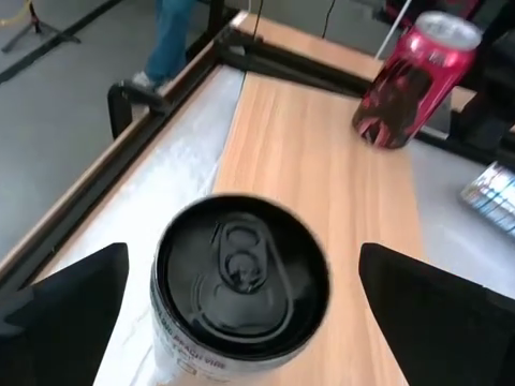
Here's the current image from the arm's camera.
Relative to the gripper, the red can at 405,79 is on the right.
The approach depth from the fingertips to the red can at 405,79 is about 23.5 cm.
